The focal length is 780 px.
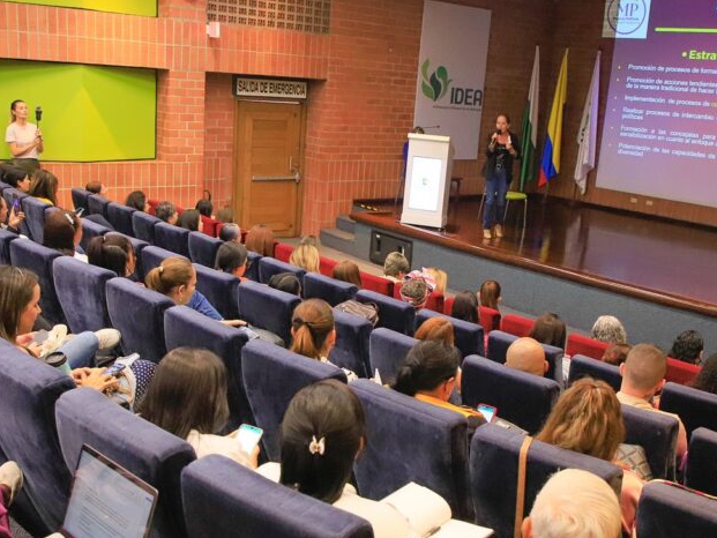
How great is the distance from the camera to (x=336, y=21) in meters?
10.1

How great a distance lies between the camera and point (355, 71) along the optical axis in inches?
412

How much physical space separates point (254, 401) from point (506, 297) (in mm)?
5317

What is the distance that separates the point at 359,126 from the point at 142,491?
9202 mm

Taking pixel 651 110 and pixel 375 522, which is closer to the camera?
pixel 375 522

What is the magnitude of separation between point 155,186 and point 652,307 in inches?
223

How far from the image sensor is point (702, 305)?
6623 millimetres

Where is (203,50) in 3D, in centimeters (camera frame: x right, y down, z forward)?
(-176, -249, 912)

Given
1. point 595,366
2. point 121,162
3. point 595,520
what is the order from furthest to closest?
1. point 121,162
2. point 595,366
3. point 595,520

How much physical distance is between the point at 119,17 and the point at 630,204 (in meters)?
7.64

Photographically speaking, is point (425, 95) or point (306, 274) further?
point (425, 95)

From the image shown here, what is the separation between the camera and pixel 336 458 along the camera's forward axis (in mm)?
1961

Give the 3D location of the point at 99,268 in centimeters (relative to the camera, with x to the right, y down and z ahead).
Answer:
(-135, 0, 414)

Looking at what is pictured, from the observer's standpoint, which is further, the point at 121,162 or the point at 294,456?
the point at 121,162

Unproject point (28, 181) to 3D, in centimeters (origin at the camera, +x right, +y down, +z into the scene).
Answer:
(-306, -80, 741)

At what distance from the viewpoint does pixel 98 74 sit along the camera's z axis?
340 inches

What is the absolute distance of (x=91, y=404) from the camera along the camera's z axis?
2.09 m

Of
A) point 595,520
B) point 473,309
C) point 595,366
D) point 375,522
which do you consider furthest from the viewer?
point 473,309

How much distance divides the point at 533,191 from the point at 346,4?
4.81 metres

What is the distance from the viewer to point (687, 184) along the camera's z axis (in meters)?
10.8

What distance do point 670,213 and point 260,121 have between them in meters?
6.05

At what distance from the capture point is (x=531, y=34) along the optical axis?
1251 cm

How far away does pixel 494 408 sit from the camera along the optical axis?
3.35 meters
